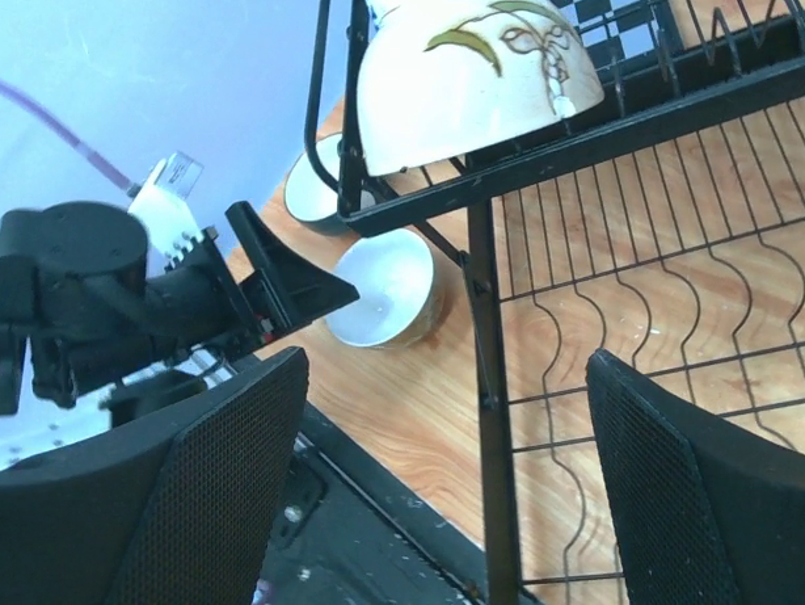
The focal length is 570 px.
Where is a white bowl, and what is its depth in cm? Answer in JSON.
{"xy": [479, 72], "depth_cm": 21.7}
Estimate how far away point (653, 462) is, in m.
0.096
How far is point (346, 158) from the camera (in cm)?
30.0
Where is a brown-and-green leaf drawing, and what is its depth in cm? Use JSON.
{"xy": [455, 37], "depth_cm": 21.7}
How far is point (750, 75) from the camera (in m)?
0.215
